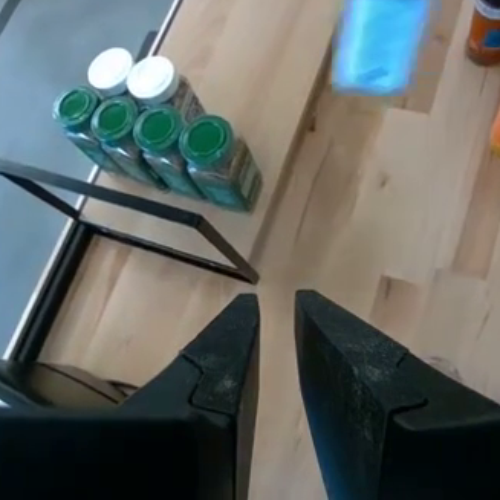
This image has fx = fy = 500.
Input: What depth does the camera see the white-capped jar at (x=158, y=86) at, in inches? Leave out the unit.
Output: 16.7
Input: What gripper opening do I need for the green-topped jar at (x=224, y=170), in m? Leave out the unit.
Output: 0.056
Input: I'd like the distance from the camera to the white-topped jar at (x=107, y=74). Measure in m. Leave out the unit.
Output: 0.446
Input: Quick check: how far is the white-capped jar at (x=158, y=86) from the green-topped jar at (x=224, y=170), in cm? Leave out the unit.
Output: 9.7
